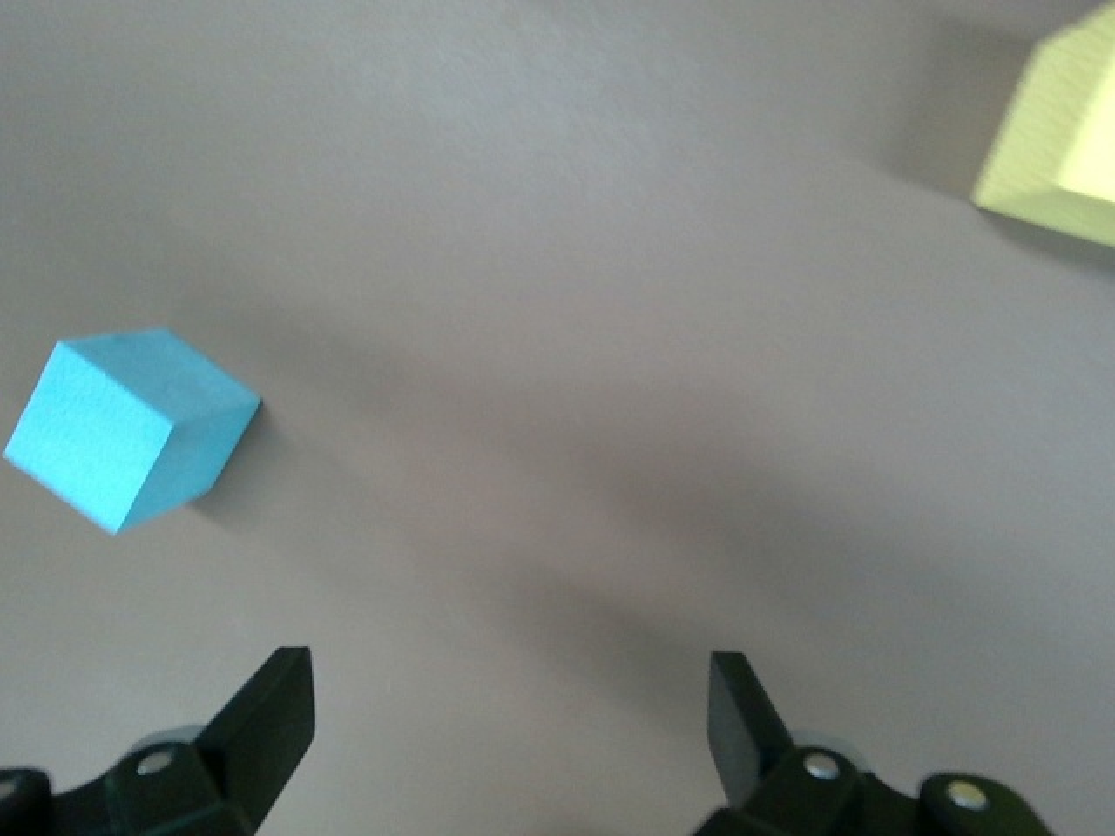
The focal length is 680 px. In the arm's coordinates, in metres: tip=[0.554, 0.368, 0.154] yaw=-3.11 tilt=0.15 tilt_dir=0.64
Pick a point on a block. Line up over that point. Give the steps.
Block: pixel (133, 422)
Where the gripper would land: (578, 479)
Gap right in the picture ≈ -0.176 m
Gap up in the picture ≈ 0.038 m
Picture right, in the arm's axes = (cos(yaw), sin(yaw)) = (cos(-3.11), sin(-3.11)) = (-1.000, -0.032)
Picture up, in the arm's axes = (-sin(yaw), cos(yaw)) = (0.032, -1.000)
Move = gap right · picture right + gap up · picture up = -0.176 · (-1.000, -0.032) + 0.038 · (0.032, -1.000) = (0.177, -0.032) m
Target = tip + move = (0.554, 0.368) + (0.177, -0.032) = (0.731, 0.336) m
Distance to move = √(0.177² + (-0.032)²) = 0.180 m
Already lined up (within 0.02 m)? 0.180 ≥ 0.02, so no
